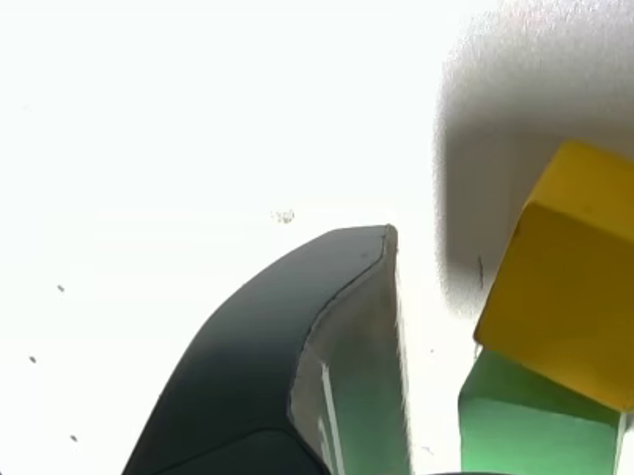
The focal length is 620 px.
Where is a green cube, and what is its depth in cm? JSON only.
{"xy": [527, 425], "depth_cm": 15.4}
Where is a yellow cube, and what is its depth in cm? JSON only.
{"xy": [611, 265], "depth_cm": 12.4}
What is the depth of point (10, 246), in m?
0.286
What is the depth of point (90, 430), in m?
0.349
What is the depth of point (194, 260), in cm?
23.6
